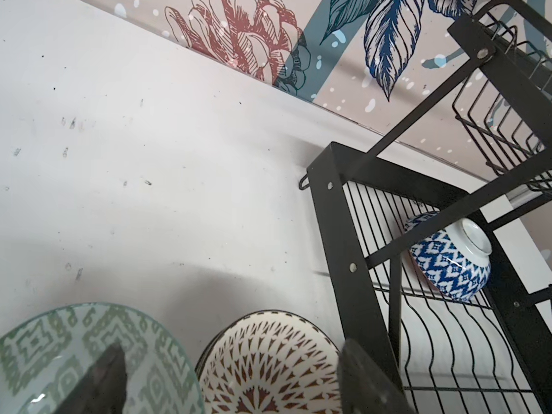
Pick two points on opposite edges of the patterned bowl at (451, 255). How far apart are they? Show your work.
Physical size ≈ 8.8 cm
Edges: (429, 279), (490, 245)
Size in the image = √((490 − 429)² + (279 − 245)²) = 70 px
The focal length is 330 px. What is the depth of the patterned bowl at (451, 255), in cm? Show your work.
Depth = focal length × physical size ÷ size in the image = 330 × 8.8 ÷ 70 = 41.5 cm
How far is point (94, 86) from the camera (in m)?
0.391
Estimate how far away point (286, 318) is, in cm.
23.9
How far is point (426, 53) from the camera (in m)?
0.585
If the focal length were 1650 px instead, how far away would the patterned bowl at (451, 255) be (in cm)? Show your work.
Depth = focal length × physical size ÷ size in the image = 1650 × 8.8 ÷ 70 = 207.4 cm
